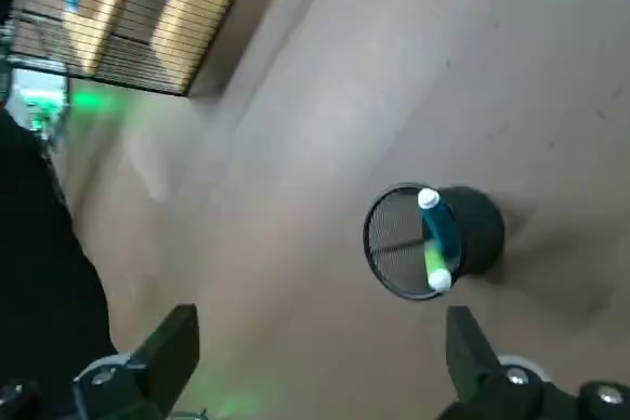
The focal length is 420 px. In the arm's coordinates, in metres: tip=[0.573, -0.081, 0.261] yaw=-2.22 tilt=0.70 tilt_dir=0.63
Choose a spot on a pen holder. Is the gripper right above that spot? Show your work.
Pen holder: at (476, 231)
Going straight down, the gripper lands at: (530, 240)
Error right in the image ≈ -0.026 m
Error up in the image ≈ 0.011 m
Image right, in the arm's axes = (cos(yaw), sin(yaw)) = (cos(-2.22), sin(-2.22)) = (-0.605, -0.797)
Image up, in the arm's axes = (-sin(yaw), cos(yaw)) = (0.797, -0.605)
Move = error right * image right + error up * image up = -0.026 * (-0.605, -0.797) + 0.011 * (0.797, -0.605) = (0.024, 0.014) m
Goal = tip + move = (0.573, -0.081) + (0.024, 0.014) = (0.597, -0.067) m
Length of the move = sqrt(0.024^2 + 0.014^2) = 0.028 m
Lined up (within 0.02 m)? 0.028 >= 0.02, so no
